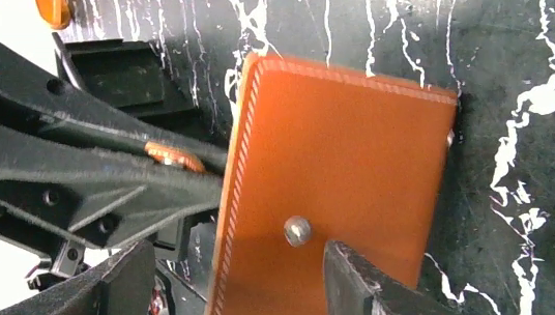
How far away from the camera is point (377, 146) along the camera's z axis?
6.01 inches

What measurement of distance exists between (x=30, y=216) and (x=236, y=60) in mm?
157

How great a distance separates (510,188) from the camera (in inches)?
6.08

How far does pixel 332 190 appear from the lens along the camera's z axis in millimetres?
151

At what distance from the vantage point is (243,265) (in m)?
0.147

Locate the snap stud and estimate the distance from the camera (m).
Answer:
(296, 231), 0.147 m

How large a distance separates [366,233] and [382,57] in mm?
77

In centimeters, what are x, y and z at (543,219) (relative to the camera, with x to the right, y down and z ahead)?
(8.6, 2.0, 14.7)

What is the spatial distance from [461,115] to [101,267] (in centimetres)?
13.1

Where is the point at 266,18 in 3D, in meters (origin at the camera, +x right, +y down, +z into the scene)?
(-0.006, -0.076, 0.252)

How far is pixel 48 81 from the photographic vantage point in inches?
7.04

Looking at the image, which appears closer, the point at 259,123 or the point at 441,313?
the point at 441,313

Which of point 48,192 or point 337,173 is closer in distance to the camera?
point 337,173

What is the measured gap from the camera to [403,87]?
152mm

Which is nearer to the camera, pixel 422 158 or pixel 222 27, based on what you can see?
pixel 422 158

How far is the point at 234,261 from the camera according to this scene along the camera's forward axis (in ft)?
0.479

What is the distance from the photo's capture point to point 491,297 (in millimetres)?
167

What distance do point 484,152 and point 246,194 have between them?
0.278 ft
